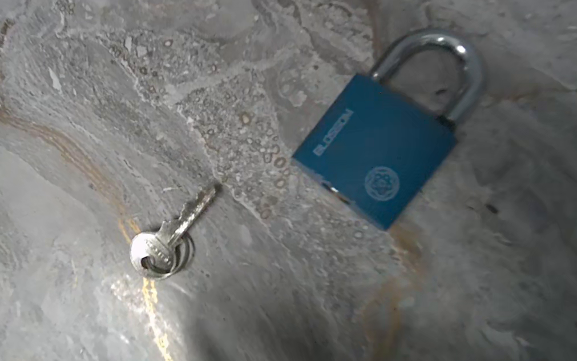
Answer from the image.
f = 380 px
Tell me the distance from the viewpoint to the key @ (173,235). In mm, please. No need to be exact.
Around 144 millimeters.
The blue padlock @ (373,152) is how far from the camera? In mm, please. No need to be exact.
Around 135 millimeters.
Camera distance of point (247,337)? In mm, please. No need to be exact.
Around 140 millimeters.
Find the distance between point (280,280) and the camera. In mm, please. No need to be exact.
Around 143 millimeters.
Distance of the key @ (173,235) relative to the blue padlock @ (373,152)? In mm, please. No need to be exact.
Around 76 millimeters.
